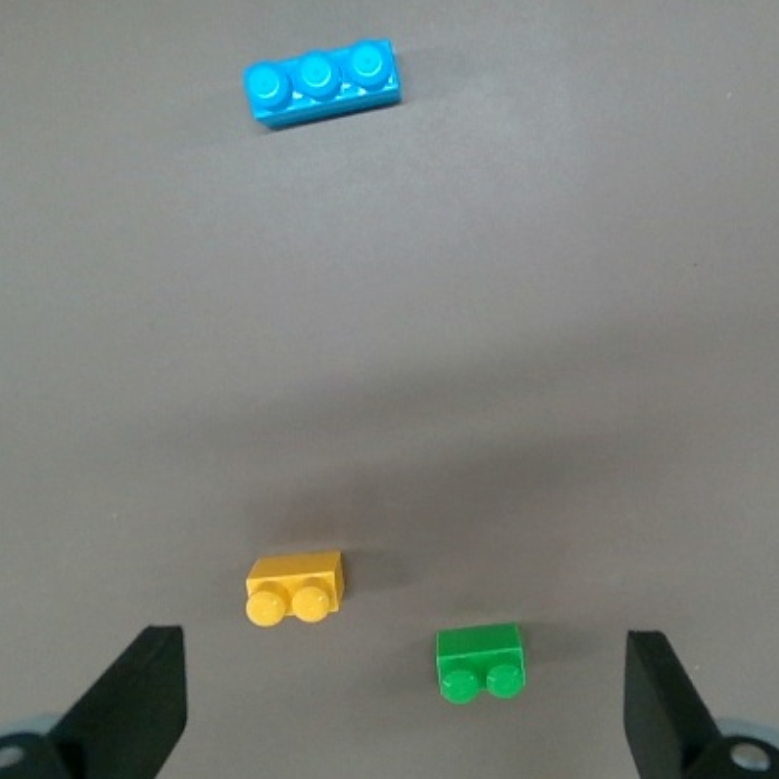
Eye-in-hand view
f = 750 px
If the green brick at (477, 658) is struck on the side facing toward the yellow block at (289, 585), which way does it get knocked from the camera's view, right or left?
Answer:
right
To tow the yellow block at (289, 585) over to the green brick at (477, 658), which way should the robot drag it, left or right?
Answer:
right
